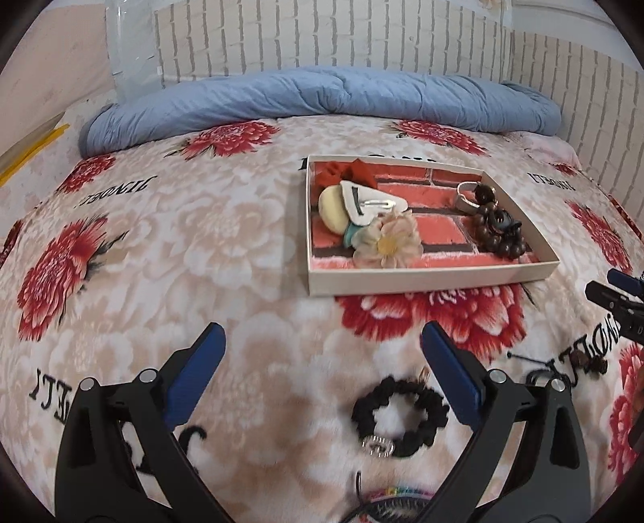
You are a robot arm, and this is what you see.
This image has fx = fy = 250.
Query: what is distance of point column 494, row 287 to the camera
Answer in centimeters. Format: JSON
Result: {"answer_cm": 23.6}
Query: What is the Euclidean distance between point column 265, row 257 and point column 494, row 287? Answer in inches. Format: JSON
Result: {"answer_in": 10.3}
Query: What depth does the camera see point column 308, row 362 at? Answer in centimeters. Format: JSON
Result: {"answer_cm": 18.1}
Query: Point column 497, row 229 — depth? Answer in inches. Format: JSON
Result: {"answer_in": 10.3}
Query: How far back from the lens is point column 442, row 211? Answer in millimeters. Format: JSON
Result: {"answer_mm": 324}
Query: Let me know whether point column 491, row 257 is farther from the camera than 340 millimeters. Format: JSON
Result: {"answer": false}
